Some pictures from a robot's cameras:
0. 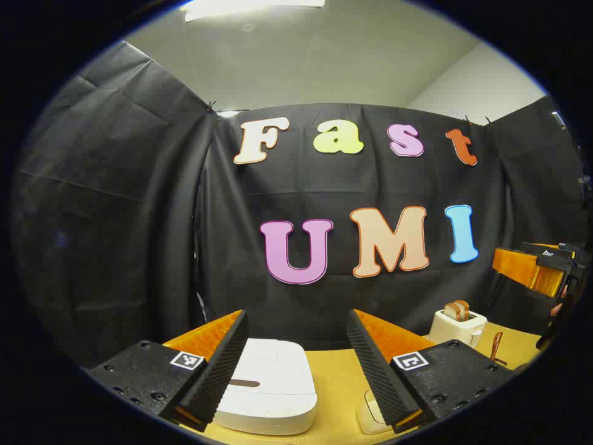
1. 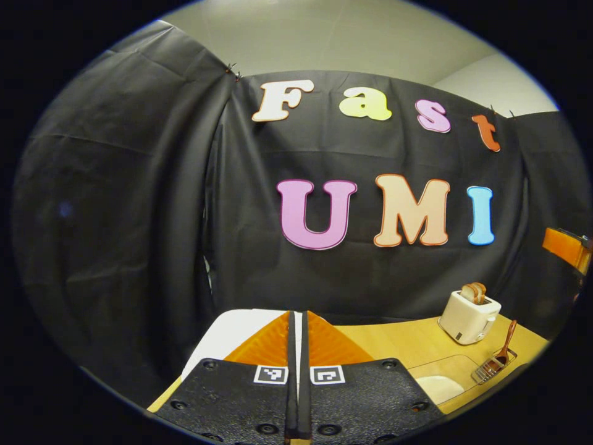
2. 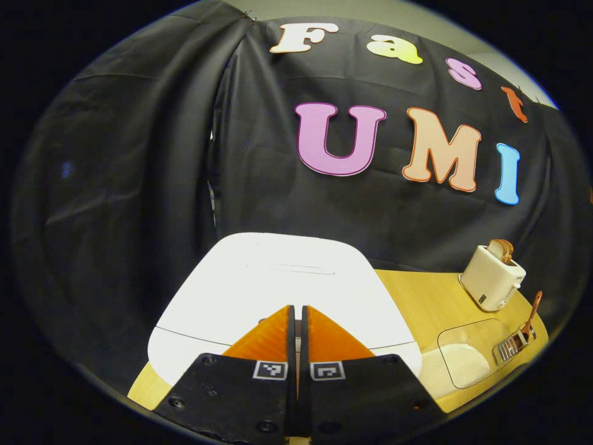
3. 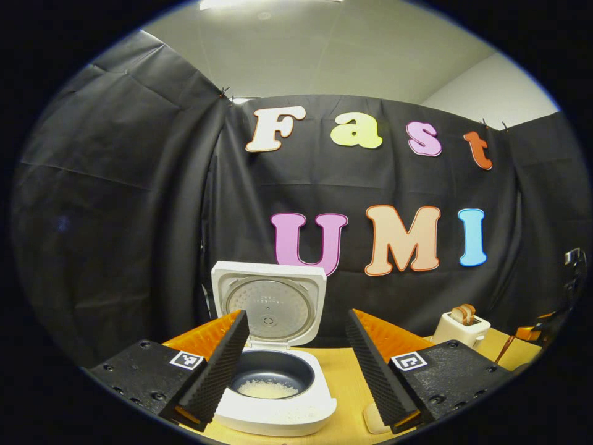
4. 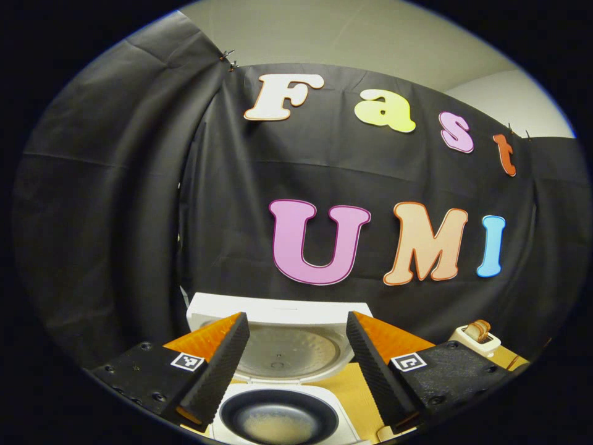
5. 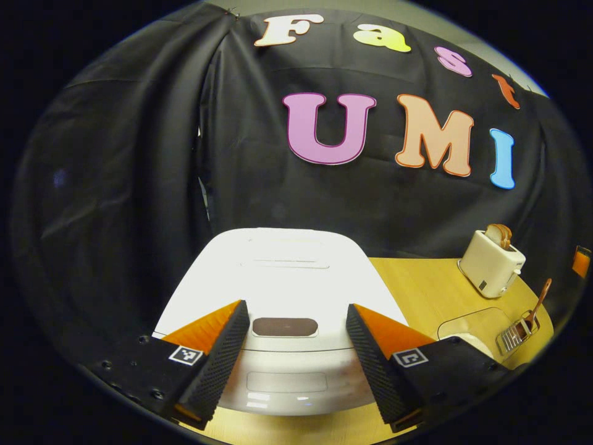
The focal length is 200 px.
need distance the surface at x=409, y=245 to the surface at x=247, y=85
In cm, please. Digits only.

90.6

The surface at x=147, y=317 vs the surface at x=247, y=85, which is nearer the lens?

surface at x=147, y=317

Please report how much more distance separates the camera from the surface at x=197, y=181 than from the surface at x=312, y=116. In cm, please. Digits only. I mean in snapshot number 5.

8.4

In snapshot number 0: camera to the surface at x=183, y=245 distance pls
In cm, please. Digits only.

69.8

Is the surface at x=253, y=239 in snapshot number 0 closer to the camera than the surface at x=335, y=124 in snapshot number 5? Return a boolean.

False

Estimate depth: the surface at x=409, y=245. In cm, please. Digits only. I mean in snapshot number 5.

67.2

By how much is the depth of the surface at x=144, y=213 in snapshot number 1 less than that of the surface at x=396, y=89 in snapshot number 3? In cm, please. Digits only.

85.0

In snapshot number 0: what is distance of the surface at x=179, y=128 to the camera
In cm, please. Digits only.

68.3

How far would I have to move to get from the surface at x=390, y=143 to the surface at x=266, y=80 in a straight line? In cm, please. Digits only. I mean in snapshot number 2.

52.6

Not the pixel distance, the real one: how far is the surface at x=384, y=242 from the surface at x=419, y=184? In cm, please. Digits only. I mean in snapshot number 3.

31.5

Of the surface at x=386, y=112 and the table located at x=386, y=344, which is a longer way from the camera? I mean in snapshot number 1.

surface at x=386, y=112

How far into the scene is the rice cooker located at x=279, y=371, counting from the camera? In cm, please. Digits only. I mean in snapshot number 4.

24.6

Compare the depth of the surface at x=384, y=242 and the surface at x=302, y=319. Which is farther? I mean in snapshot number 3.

surface at x=384, y=242

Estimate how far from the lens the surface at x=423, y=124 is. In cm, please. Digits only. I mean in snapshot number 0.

76.4

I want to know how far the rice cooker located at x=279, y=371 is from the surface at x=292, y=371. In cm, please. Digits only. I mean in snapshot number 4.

2.3

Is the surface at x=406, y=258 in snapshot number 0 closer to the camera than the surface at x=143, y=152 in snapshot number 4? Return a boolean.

False

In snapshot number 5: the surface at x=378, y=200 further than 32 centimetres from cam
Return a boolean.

True

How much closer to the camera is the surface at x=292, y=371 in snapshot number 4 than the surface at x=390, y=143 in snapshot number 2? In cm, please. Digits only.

28.2

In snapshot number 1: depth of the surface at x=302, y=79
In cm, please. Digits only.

76.3

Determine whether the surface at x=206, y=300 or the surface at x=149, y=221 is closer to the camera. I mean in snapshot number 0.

surface at x=149, y=221

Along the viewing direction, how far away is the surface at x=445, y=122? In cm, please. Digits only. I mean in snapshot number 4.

52.0

